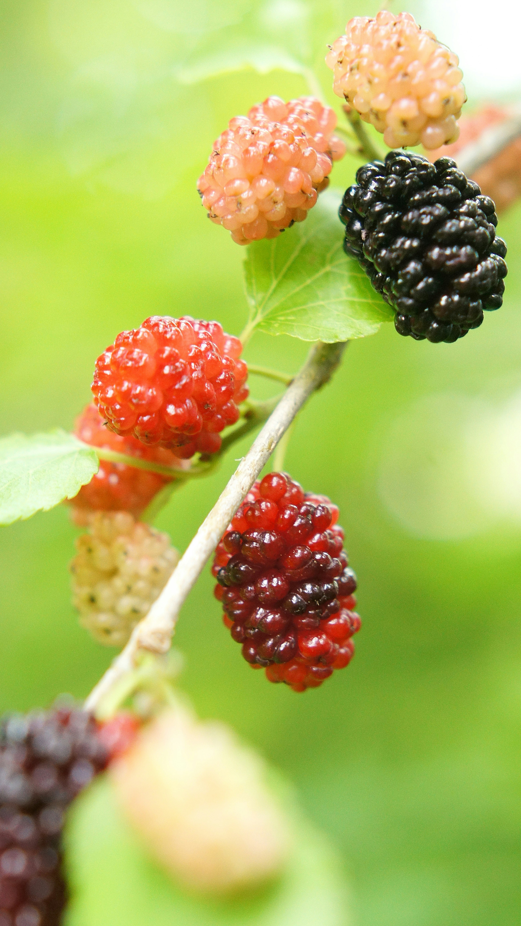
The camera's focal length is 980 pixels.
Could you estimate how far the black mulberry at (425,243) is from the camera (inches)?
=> 4.1 in
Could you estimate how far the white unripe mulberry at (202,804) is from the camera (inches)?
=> 2.8 in
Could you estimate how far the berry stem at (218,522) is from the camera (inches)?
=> 3.7 in
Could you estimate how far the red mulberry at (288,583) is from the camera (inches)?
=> 4.3 in
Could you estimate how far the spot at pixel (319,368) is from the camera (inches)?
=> 4.6 in
